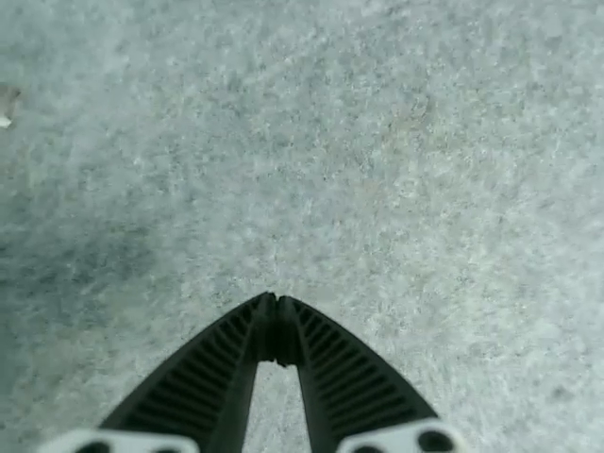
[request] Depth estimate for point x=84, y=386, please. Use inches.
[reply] 8.3
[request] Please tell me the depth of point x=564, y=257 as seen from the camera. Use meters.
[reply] 0.229
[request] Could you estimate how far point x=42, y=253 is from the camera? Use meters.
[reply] 0.206
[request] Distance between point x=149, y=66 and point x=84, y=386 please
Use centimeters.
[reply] 16.0
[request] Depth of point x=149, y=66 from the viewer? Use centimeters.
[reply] 20.8
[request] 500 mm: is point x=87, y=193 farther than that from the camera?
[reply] No
